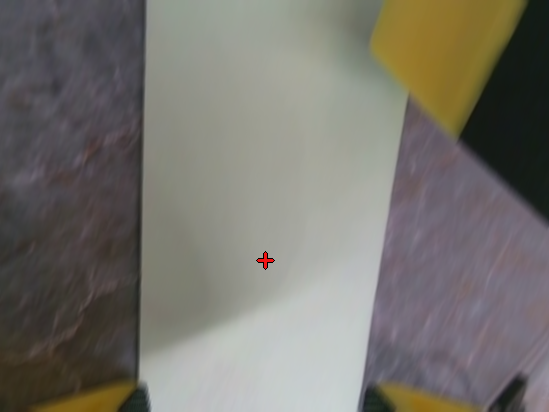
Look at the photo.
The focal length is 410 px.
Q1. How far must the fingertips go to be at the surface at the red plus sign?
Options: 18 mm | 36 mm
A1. 36 mm

